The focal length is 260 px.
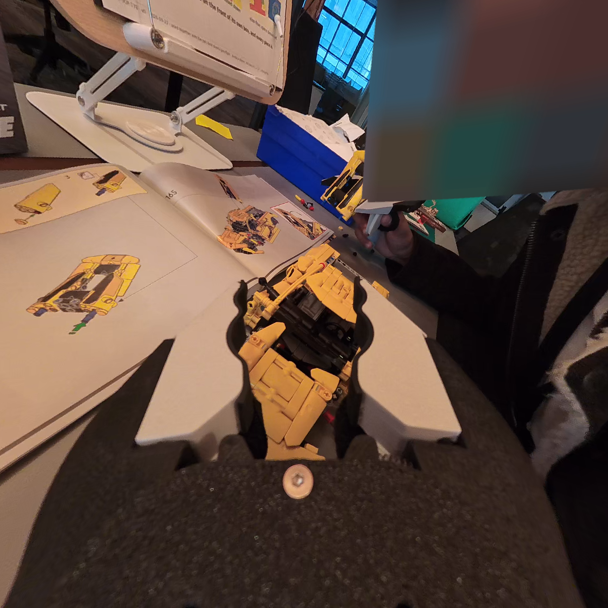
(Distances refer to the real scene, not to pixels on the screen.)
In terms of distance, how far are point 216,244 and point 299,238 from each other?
0.172 metres

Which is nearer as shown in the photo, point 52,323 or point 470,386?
point 470,386

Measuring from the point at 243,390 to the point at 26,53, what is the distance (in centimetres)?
286.0

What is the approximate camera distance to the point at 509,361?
1.114 ft

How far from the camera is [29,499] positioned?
4.47 inches

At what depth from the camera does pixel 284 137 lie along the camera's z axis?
1.729 feet

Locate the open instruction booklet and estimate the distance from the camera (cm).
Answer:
(98, 263), 19.7 cm

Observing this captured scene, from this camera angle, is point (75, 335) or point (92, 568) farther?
point (75, 335)

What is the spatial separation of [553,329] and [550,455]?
0.431 feet

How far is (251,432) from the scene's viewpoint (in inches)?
5.97

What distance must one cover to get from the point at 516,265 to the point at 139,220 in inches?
20.32

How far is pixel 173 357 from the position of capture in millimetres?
83

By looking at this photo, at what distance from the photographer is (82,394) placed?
144mm

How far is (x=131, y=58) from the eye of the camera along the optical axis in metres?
0.267

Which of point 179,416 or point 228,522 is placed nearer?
point 228,522

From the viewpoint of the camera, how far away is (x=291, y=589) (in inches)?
1.49

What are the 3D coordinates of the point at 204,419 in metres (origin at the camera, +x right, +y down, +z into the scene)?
(-0.025, 0.029, 0.064)

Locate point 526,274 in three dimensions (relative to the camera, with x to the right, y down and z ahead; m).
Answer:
(0.258, -0.034, 0.296)
